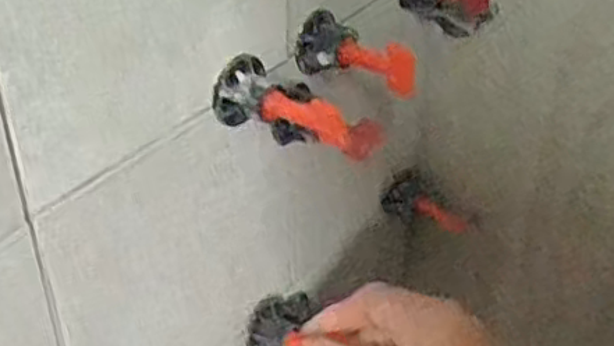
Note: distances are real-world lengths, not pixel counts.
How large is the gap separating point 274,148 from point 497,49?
17.8cm

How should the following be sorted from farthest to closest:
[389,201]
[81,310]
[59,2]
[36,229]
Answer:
[389,201]
[81,310]
[36,229]
[59,2]

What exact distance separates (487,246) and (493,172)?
62 millimetres

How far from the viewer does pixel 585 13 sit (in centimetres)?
45.4

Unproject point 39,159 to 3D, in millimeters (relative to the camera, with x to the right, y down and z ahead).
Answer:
(-92, -5, 279)

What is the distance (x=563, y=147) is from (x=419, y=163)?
0.328 ft

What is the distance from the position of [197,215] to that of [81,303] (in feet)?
0.222

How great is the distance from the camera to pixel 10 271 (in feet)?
0.932

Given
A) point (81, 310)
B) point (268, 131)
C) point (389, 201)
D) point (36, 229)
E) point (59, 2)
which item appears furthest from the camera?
point (389, 201)

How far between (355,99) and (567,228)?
178 mm

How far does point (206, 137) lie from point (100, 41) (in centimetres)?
8.0

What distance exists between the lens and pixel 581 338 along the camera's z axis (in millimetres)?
582

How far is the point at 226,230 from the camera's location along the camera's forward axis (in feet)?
1.275

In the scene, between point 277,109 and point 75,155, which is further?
point 277,109

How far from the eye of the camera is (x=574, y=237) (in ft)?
1.775

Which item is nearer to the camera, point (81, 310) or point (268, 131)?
point (81, 310)

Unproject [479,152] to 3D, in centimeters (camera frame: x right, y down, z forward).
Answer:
(11.8, -1.4, 54.2)

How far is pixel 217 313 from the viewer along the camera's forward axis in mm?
404

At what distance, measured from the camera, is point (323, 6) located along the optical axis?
394mm

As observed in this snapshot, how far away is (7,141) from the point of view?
0.265 meters

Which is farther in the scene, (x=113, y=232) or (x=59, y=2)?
(x=113, y=232)

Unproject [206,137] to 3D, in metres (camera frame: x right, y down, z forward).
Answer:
(-0.044, -0.016, 0.351)

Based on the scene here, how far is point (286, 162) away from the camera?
412mm
